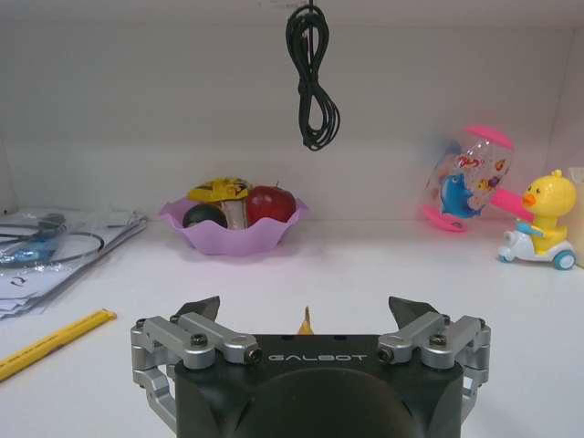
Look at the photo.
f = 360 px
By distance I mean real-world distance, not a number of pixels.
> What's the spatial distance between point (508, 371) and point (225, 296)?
27.2 centimetres
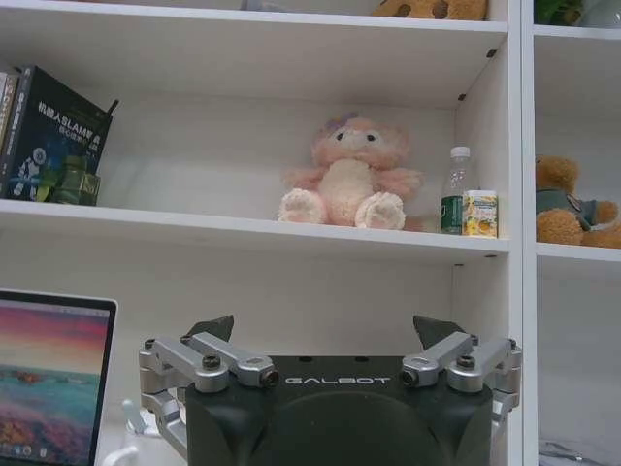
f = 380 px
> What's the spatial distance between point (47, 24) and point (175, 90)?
24.9 centimetres
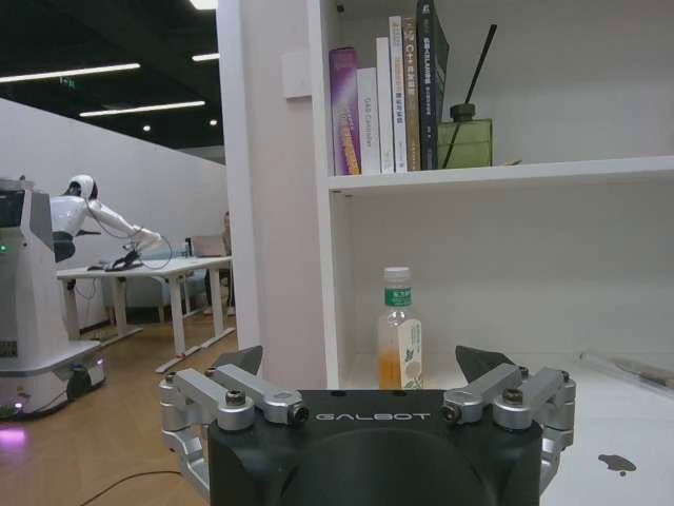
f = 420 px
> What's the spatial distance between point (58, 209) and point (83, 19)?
331.4 centimetres
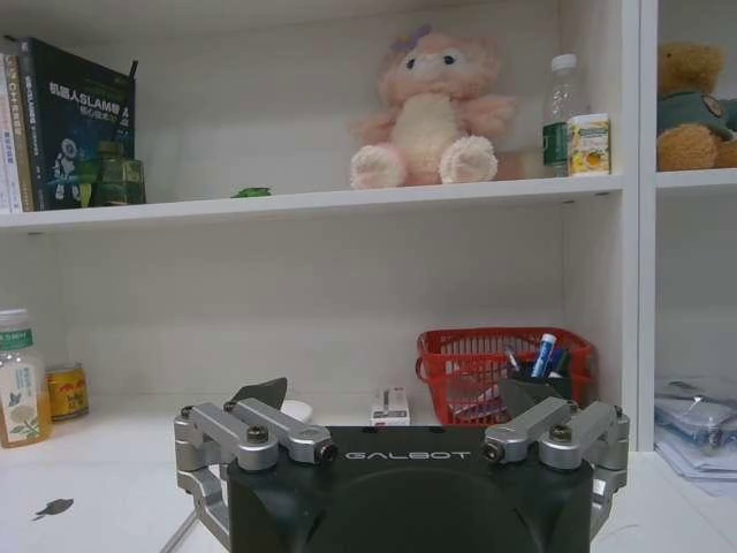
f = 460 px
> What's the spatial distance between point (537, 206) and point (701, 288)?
31.3 centimetres
